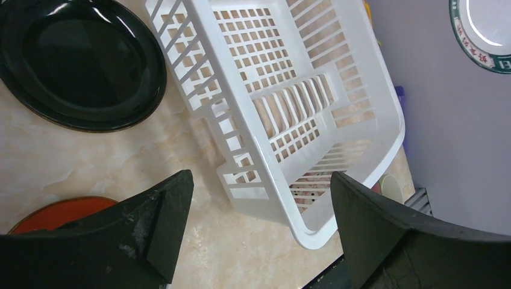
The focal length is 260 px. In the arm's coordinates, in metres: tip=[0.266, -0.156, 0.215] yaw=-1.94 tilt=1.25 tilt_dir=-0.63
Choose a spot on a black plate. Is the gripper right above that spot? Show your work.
Black plate: pixel (84, 72)
Where the gripper would land: (154, 200)
Gap right in the picture ~ -0.092 m
Gap up in the picture ~ 0.124 m
Picture right, in the arm's axes = (cos(yaw), sin(yaw)) = (cos(-1.94), sin(-1.94)) = (-0.361, -0.933)
Picture up, in the arm's axes = (-sin(yaw), cos(yaw)) = (0.933, -0.361)
Move = gap right * picture right + gap up * picture up = -0.092 * (-0.361, -0.933) + 0.124 * (0.933, -0.361) = (0.149, 0.041) m
New position = tip + move = (0.266, -0.156) + (0.149, 0.041) = (0.415, -0.115) m
Length of the move = sqrt(0.149**2 + 0.041**2) = 0.155 m
Lined up (within 0.02 m)? 0.155 >= 0.02, so no
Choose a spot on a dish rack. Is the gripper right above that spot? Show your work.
Dish rack: pixel (275, 61)
Where the gripper would land: (154, 200)
Gap right in the picture ~ 0.171 m
Gap up in the picture ~ 0.245 m
Picture right, in the arm's axes = (cos(yaw), sin(yaw)) = (cos(-1.94), sin(-1.94)) = (-0.361, -0.933)
Picture up, in the arm's axes = (-sin(yaw), cos(yaw)) = (0.933, -0.361)
Move = gap right * picture right + gap up * picture up = 0.171 * (-0.361, -0.933) + 0.245 * (0.933, -0.361) = (0.167, -0.248) m
New position = tip + move = (0.266, -0.156) + (0.167, -0.248) = (0.433, -0.404) m
Length of the move = sqrt(0.167**2 + (-0.248)**2) = 0.299 m
Lined up (within 0.02 m)? 0.299 >= 0.02, so no
